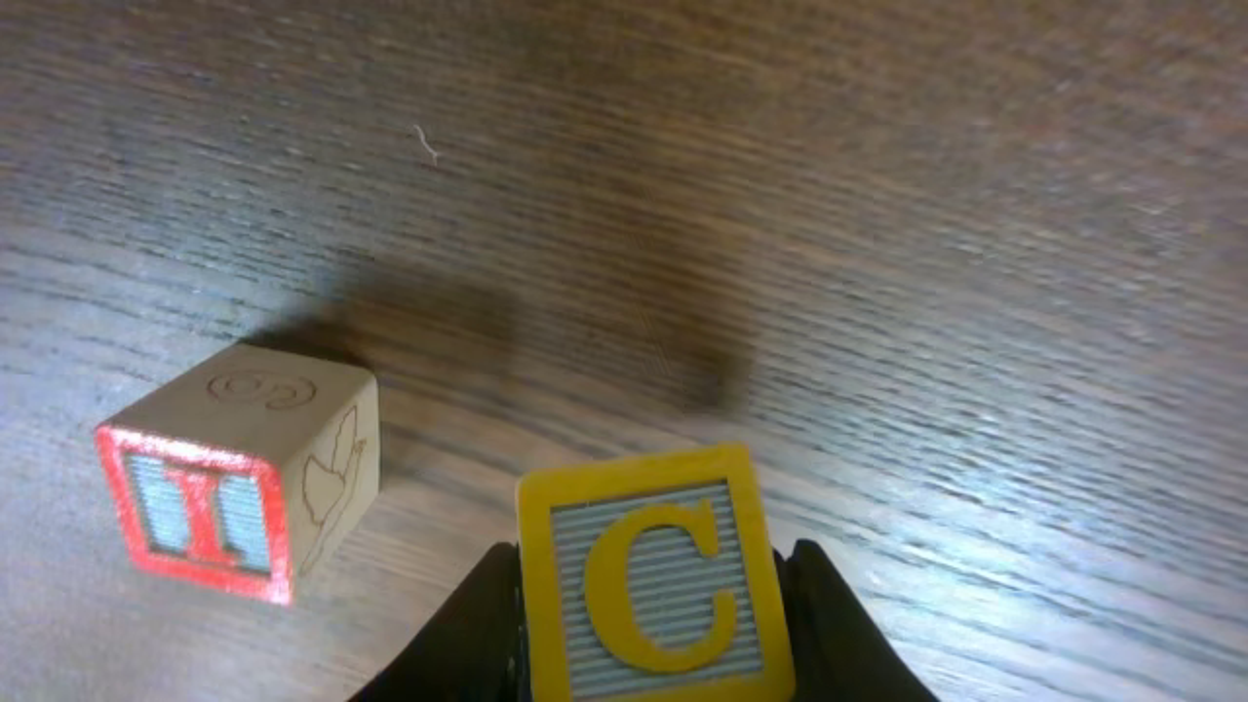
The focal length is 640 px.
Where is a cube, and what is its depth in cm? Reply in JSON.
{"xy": [240, 457], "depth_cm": 9.3}
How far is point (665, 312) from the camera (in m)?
0.11
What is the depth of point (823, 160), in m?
0.09
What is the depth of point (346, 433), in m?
0.11
